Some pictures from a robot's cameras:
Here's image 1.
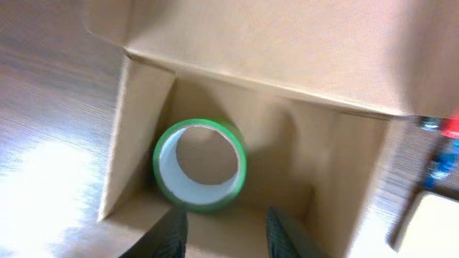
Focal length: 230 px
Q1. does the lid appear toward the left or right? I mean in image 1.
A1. Right

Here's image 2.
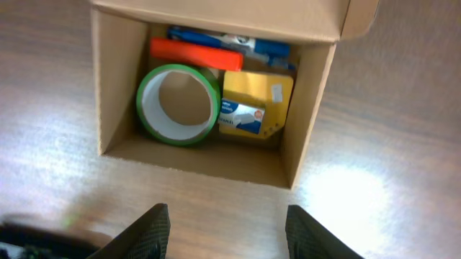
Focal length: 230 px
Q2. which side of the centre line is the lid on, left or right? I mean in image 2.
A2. Right

